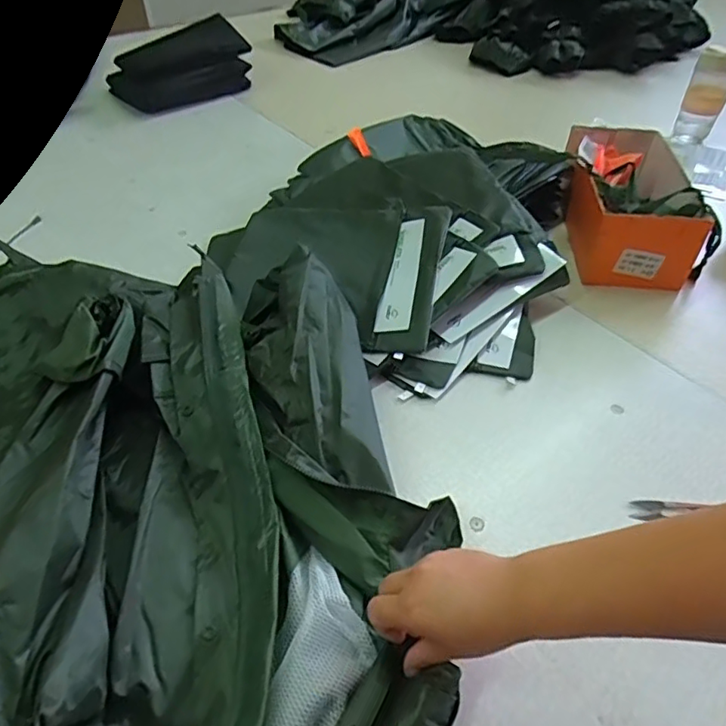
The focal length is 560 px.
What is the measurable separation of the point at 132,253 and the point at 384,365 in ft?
1.59

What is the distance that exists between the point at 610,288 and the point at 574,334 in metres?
0.15

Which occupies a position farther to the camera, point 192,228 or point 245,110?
point 245,110

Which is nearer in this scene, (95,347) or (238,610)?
(238,610)

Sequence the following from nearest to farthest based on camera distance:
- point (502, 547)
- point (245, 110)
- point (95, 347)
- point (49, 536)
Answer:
point (49, 536) → point (502, 547) → point (95, 347) → point (245, 110)

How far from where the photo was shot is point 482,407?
26.08 inches

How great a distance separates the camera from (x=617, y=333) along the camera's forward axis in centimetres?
77.3

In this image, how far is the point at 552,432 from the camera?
25.26 inches

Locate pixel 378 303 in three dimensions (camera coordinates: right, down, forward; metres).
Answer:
(0.020, -0.079, 0.743)

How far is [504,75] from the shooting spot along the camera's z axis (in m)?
1.48

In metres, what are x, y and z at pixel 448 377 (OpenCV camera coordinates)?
(0.105, 0.018, 0.690)

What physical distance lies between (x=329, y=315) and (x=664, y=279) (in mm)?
546

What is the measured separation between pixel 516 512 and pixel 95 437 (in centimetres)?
44.2

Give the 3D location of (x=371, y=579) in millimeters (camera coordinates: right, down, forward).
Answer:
(7, 188, 489)

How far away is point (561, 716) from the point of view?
437 millimetres

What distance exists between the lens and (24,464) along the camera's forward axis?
0.54 m

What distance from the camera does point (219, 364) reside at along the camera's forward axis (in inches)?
24.13

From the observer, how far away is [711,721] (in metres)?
0.44

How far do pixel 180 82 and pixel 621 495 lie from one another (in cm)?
118.1

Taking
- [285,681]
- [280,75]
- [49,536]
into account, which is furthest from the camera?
[280,75]

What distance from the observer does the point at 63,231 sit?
928mm

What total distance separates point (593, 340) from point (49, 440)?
654 mm
